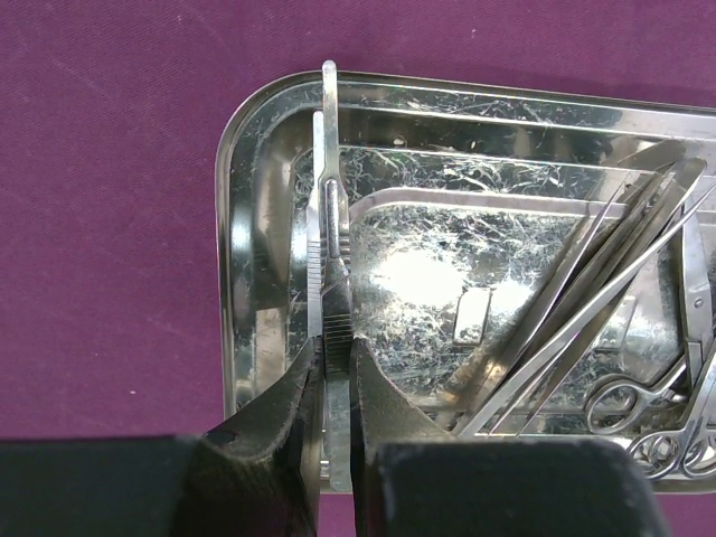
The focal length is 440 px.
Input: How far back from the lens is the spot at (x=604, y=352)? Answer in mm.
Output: 179 millimeters.
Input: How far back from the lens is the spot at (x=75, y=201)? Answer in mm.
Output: 147 millimeters.
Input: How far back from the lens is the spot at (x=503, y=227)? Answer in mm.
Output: 158 millimeters.
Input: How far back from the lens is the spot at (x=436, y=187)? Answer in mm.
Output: 151 millimeters.
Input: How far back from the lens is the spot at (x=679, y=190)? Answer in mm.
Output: 153 millimeters.
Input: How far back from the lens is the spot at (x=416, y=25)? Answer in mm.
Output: 133 millimeters.
